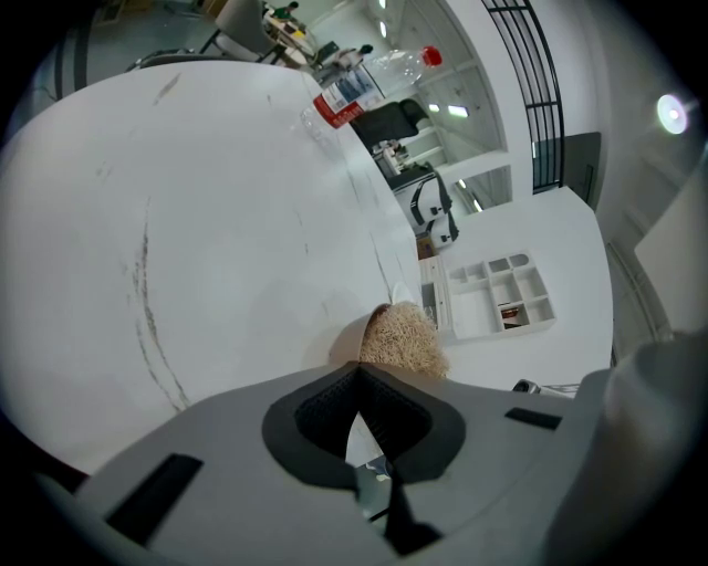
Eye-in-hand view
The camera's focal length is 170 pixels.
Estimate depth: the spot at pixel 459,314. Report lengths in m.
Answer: Estimated at 1.941m.
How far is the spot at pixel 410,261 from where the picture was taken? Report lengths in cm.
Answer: Roughly 51.9cm from the viewpoint.
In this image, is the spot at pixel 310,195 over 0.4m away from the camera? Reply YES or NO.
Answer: NO.
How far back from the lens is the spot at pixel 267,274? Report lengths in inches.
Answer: That's 4.8in.
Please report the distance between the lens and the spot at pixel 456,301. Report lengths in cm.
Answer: The spot at pixel 456,301 sits about 205.7cm away.
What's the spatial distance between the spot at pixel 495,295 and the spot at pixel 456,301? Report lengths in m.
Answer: Close to 0.520m.
